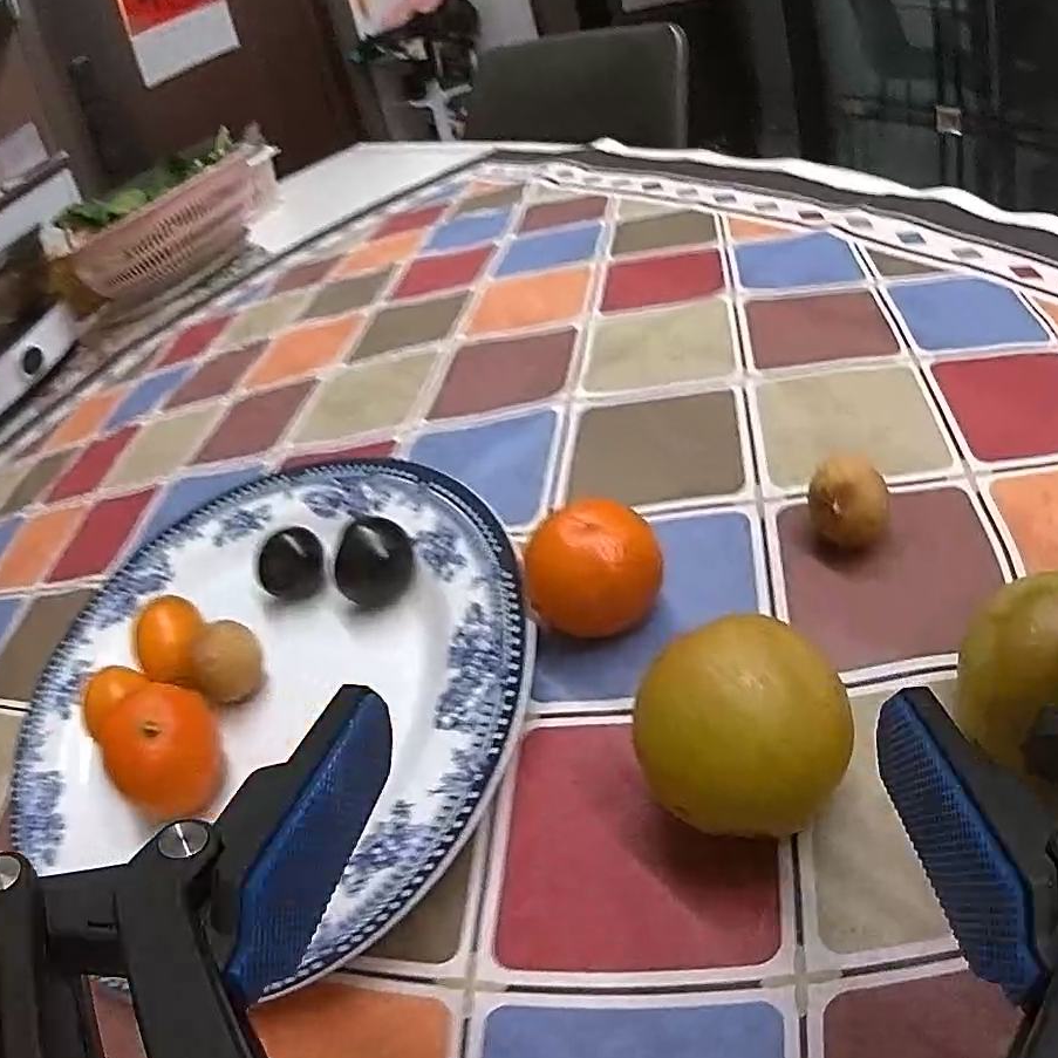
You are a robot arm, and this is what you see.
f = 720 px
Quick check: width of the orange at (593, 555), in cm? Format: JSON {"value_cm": 3.8}
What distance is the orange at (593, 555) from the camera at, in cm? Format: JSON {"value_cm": 19.4}
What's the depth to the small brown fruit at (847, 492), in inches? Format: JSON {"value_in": 8.1}
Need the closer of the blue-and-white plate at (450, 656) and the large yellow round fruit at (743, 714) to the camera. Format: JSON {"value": "large yellow round fruit"}
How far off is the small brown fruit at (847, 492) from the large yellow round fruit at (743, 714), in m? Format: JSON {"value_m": 0.091}
